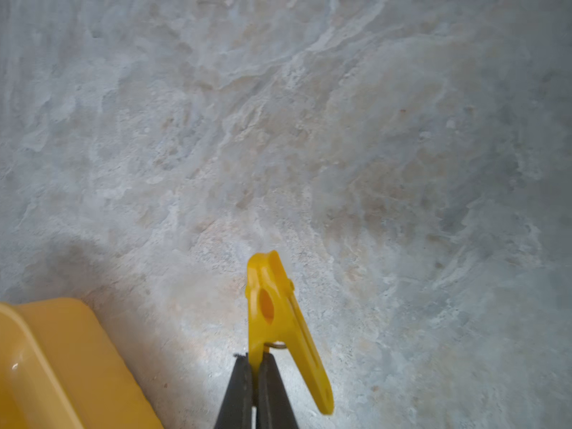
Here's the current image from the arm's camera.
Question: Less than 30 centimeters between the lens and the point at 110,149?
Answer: Yes.

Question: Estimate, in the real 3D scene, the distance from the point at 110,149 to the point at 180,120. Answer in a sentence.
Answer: Between the point at 110,149 and the point at 180,120, the distance is 8.1 centimeters.

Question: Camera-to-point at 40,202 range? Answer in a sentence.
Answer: The range from the camera to the point at 40,202 is 23.2 centimeters.

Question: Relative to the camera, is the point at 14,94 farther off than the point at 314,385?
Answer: Yes.

